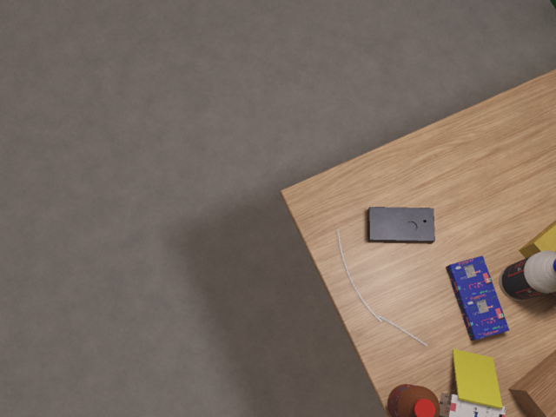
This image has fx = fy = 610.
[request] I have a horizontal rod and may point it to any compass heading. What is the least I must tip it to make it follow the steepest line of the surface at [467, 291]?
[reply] 0 deg.
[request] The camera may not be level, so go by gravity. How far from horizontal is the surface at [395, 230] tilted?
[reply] 0 deg.
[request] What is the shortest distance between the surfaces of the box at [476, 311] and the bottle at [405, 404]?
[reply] 4.8 inches.
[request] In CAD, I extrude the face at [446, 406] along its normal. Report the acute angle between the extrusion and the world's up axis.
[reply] 89 deg.
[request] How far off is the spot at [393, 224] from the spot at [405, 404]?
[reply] 12.2 inches.
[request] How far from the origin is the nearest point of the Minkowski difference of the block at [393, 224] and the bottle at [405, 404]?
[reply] 9.6 inches.
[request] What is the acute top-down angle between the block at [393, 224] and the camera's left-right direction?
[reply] 1 deg.
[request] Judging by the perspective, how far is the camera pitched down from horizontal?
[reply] 76 deg.
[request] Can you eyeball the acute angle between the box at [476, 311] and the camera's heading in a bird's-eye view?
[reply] 14 deg.
